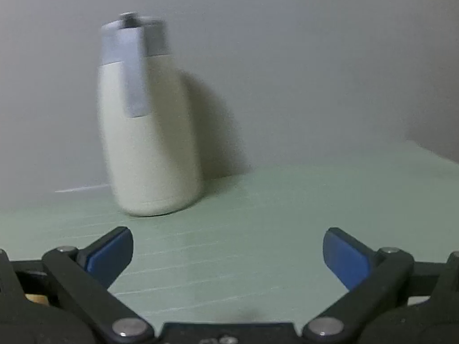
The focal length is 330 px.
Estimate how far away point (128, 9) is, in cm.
51.8
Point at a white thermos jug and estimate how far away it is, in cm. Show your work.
Location: (139, 158)
Edge pixels: (100, 122), (188, 105)
Apparent size = sqrt((188 - 100)^2 + (122 - 105)^2) = 90 px
True size: about 12.7 cm
Distance = focal length * true size / apparent size = 330 * 12.7 / 90 = 46.6 cm
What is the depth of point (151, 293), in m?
0.283
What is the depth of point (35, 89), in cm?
51.7
